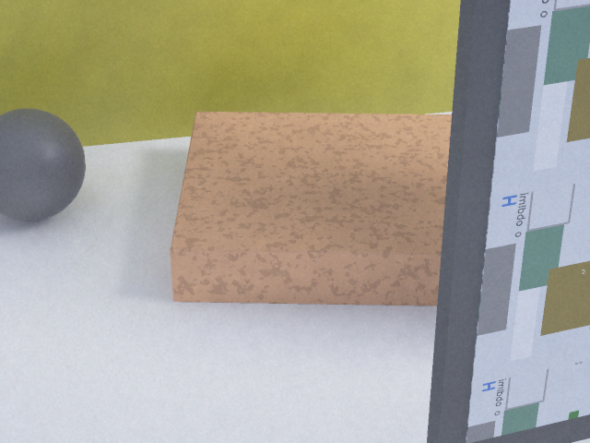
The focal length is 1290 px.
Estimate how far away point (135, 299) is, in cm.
60.4
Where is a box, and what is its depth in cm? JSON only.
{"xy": [312, 209], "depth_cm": 61.2}
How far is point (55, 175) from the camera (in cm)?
62.8
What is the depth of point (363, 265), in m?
0.587
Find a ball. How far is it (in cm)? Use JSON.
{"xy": [38, 164], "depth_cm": 62.3}
